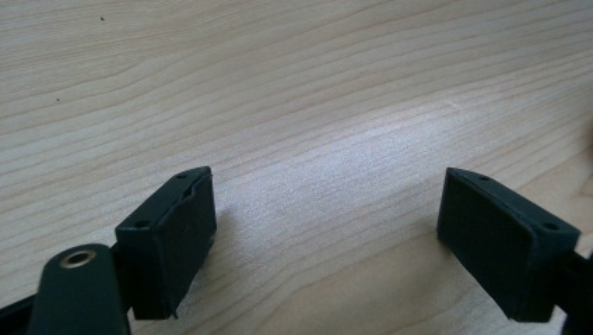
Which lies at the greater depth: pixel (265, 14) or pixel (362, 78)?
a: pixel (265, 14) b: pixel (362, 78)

a

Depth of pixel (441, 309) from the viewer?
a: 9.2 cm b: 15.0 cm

a

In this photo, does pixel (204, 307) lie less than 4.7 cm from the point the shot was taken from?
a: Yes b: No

b

